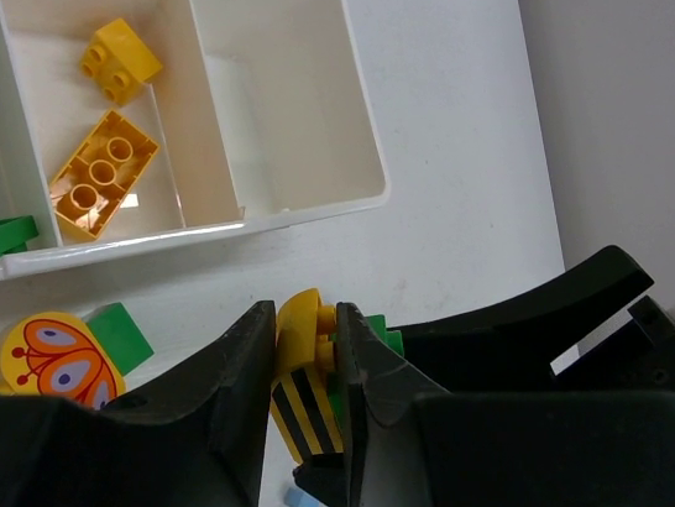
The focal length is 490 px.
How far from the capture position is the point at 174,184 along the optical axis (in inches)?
11.35

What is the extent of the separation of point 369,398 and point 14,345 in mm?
192

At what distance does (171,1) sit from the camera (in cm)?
25.1

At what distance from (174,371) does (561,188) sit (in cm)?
71.8

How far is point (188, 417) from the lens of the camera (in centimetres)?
6.0

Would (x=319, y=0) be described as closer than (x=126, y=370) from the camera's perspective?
No

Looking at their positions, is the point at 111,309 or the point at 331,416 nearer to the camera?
the point at 331,416

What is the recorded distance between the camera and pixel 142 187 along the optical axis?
27.6 cm

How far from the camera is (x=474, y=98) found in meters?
0.56

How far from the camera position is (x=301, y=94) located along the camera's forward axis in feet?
1.03

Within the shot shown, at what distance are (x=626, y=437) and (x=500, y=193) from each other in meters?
0.57

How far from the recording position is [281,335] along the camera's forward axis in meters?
0.14

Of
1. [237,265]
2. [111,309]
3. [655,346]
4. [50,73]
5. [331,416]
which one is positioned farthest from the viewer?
[237,265]

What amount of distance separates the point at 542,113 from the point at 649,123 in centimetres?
14.1

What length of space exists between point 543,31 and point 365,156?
22.88 inches

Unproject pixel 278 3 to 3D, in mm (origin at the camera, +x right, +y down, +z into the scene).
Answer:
(-35, -148, 286)

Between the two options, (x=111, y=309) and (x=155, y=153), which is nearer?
(x=111, y=309)

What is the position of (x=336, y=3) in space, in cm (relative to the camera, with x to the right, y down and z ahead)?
(-0.1, -14.6, 28.3)

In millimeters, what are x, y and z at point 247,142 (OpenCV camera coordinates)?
(-62, -76, 333)

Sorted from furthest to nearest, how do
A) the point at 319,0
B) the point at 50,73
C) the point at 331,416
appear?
the point at 319,0
the point at 50,73
the point at 331,416

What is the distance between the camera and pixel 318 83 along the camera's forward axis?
302 millimetres

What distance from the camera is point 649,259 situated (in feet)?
2.06

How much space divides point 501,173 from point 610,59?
249mm
